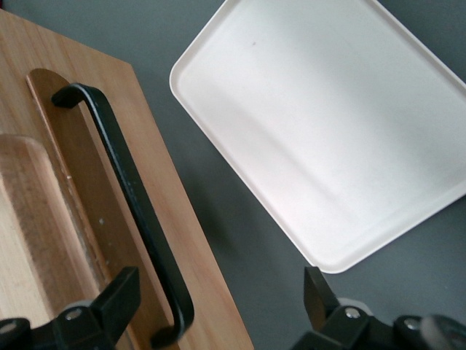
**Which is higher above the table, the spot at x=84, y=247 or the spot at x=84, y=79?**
the spot at x=84, y=247

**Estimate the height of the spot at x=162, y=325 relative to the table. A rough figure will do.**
~25 cm

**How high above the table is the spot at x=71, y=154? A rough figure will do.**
~26 cm

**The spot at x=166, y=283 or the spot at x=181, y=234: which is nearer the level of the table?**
the spot at x=181, y=234

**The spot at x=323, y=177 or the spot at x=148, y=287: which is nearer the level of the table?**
the spot at x=323, y=177

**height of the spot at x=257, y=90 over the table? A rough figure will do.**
~0 cm

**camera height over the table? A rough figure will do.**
~39 cm

